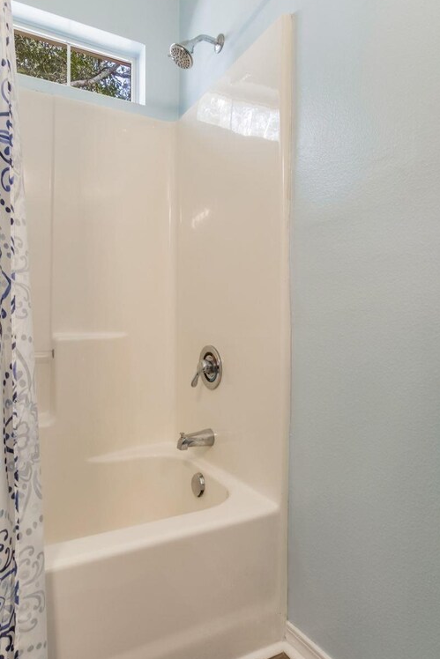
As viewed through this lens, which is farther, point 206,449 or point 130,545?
point 206,449

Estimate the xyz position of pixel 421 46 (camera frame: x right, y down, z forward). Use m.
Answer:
(0.42, -0.59, 0.92)

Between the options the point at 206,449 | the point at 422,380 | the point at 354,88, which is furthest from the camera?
the point at 206,449

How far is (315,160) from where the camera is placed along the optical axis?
47.8 inches

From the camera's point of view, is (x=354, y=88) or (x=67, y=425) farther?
(x=67, y=425)

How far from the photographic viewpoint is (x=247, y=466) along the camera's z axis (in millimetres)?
1418

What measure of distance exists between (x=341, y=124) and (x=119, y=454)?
1.49 meters

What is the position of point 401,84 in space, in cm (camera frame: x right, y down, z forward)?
(39, -53, 96)

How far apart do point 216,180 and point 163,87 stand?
897 millimetres

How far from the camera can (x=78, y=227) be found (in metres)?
1.85

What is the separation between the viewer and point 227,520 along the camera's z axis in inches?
47.0

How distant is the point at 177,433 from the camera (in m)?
1.99

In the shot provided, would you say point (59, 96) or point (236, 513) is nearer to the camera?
point (236, 513)

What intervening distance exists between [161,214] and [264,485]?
1312mm

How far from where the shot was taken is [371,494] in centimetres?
101

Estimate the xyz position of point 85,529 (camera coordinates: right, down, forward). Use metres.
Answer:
(-0.55, 0.82, 1.73)

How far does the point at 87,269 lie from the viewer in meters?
1.86

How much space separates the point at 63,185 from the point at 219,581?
1599 millimetres

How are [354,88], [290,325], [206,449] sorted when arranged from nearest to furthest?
[354,88], [290,325], [206,449]

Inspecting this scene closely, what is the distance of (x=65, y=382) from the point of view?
178 cm

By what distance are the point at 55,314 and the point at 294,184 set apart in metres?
1.10

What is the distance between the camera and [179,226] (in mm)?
2010

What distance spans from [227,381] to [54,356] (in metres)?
0.75
